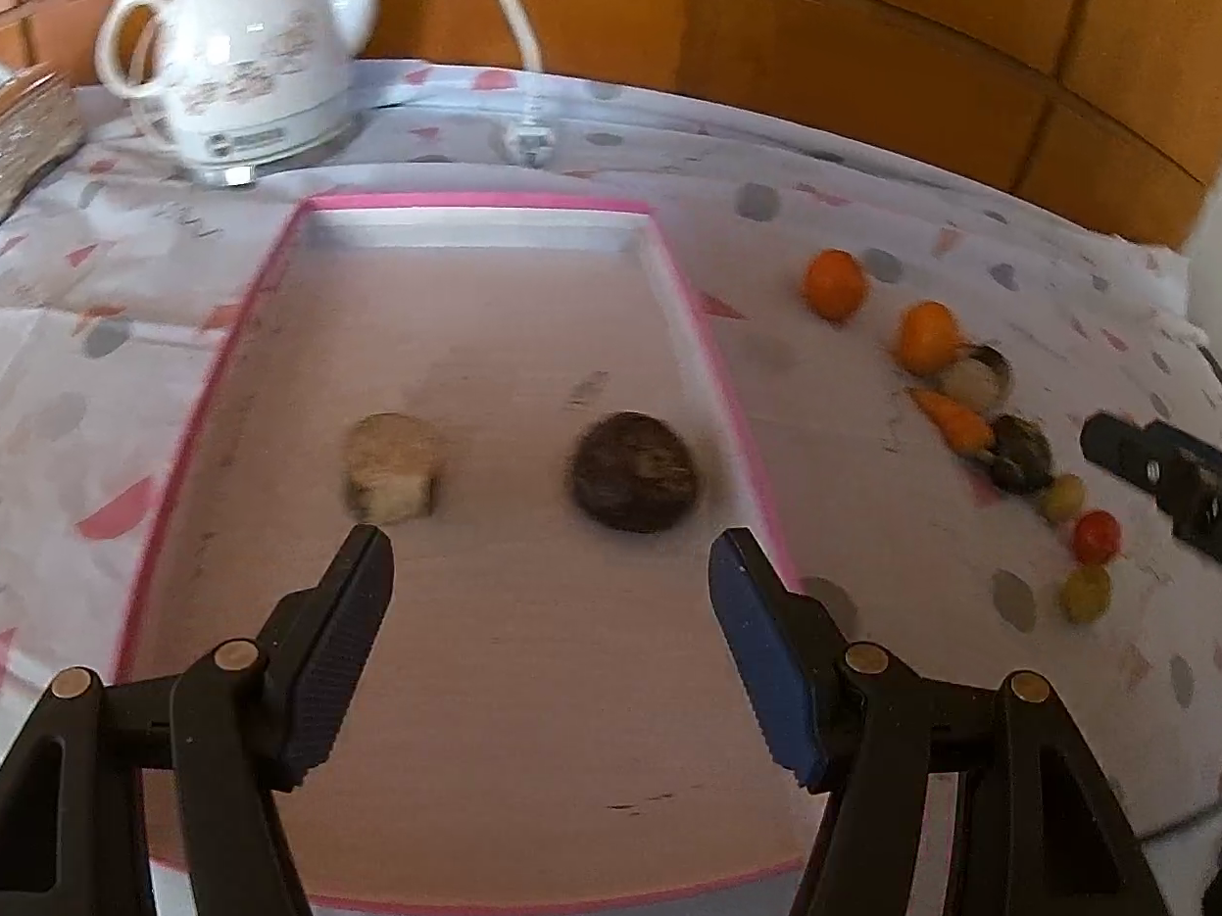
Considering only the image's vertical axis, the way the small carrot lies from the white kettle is down.
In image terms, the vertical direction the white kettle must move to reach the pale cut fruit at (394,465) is down.
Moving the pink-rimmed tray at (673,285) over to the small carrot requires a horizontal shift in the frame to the right.
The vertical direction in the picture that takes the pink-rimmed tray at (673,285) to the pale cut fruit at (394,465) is down.
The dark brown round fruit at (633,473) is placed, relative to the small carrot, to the left in this shot.
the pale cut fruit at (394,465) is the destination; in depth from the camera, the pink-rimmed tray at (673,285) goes closer
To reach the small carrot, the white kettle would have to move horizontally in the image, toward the right.
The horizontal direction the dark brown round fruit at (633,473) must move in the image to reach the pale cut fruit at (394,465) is left.
